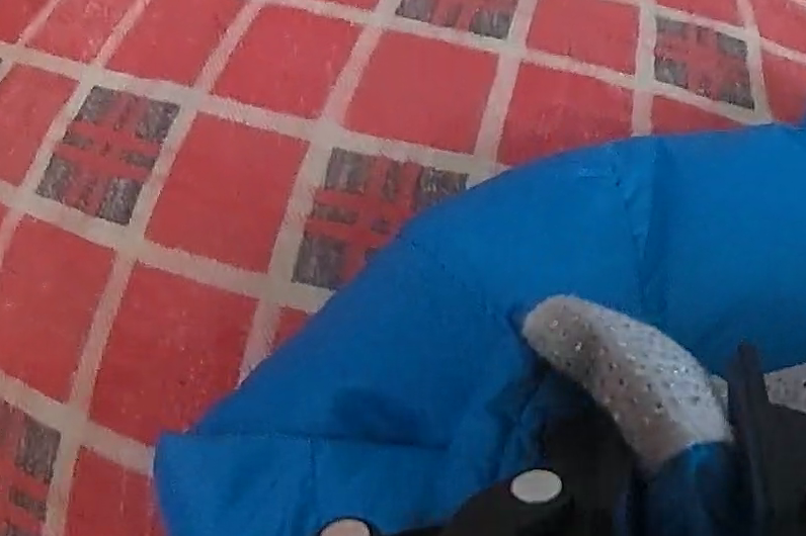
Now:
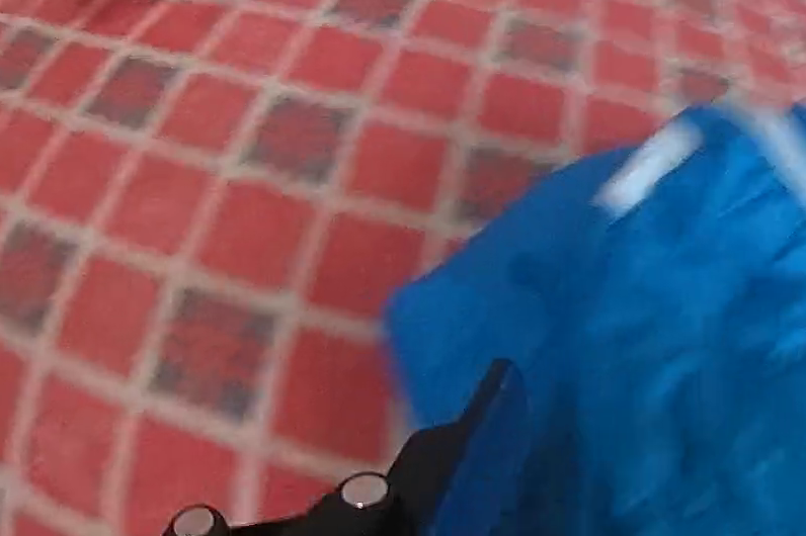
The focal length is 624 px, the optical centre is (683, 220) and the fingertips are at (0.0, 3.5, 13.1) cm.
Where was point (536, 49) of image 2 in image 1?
[458, 3]
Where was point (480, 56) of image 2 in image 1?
[373, 14]
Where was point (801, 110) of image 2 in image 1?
out of view
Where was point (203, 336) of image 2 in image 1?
out of view
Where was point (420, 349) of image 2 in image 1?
out of view
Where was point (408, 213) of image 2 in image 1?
[234, 268]
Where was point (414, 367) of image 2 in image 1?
out of view
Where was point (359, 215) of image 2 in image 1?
[168, 272]
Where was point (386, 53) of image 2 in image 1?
[241, 17]
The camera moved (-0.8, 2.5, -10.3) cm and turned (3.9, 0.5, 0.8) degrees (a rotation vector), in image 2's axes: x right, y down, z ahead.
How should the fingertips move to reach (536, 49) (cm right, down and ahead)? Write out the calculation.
In image 1: (458, 3)
Lens distortion: too large to triangulate
Depth by eye ≈ 31.3 cm
Right of the camera ≈ -7.7 cm
Down from the camera ≈ -9.0 cm
Offset = (right, down, depth) − fingertips = (-7.7, -9.0, 31.3) − (0.0, 3.5, 13.1) = (-7.7, -12.5, 18.2) cm
Between the fingers? no
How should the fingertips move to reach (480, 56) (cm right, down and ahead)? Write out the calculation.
In image 1: (373, 14)
Lens distortion: too large to triangulate
Depth by eye ≈ 29.4 cm
Right of the camera ≈ -10.2 cm
Down from the camera ≈ -8.2 cm
Offset = (right, down, depth) − fingertips = (-10.2, -8.2, 29.4) − (0.0, 3.5, 13.1) = (-10.2, -11.7, 16.3) cm
Between the fingers? no
